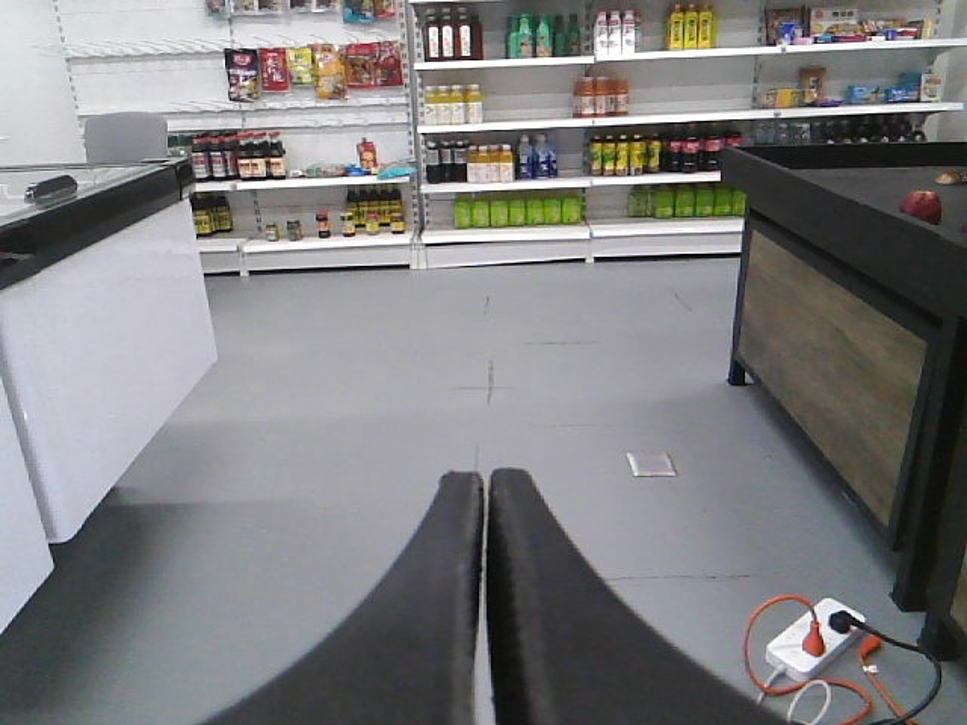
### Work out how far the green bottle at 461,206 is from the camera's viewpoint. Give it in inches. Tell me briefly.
About 159.8 inches from the camera.

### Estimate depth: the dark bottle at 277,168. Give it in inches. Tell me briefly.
It's about 154.4 inches away.

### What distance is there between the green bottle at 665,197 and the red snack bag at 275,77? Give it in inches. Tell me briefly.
My estimate is 85.6 inches.

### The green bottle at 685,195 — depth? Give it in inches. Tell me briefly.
The green bottle at 685,195 sits about 158.9 inches away.

